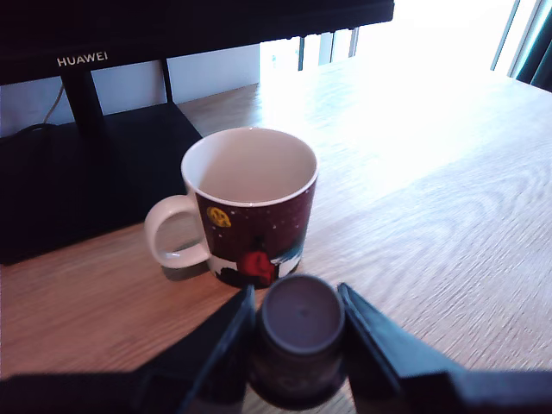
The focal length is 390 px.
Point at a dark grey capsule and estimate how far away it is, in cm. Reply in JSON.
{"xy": [301, 321], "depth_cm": 10.6}
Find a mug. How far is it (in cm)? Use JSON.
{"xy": [250, 210], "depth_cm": 20.6}
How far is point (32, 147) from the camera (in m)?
0.373
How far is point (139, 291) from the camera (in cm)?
25.5
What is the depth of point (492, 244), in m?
0.294
